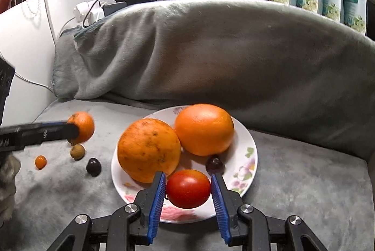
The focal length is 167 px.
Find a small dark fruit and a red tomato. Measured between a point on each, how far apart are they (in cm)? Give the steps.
Small dark fruit: pixel (215, 165), depth ≈ 19.3 cm
Red tomato: pixel (188, 192), depth ≈ 11.1 cm
Offset across the image ≈ 3.3 cm
Depth offset = 19.3 − 11.1 = 8.2 cm
Straight-line distance = √(offset across the image² + depth offset²) = √(3.3² + 8.2²) = 8.8 cm
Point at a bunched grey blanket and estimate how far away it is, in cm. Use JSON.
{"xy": [226, 58], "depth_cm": 20.1}
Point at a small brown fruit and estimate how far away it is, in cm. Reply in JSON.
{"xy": [77, 153], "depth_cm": 23.2}
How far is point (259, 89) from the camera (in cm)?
21.3
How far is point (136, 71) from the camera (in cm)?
28.1
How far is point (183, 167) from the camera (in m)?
0.21
